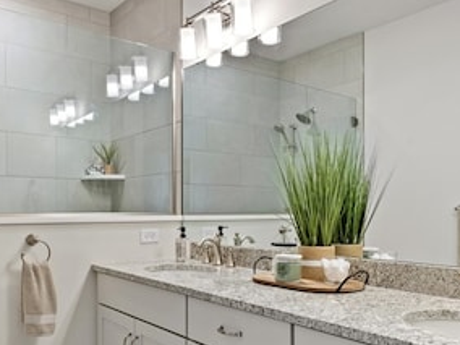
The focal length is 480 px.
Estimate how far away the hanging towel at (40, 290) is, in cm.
210.0
